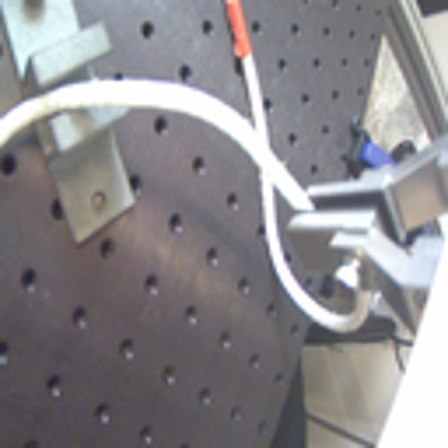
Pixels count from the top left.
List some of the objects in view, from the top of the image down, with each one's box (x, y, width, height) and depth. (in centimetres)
metal bracket: [4, 0, 132, 245]; 12.7 cm
blue plastic part: [357, 140, 39, 28]; 24.6 cm

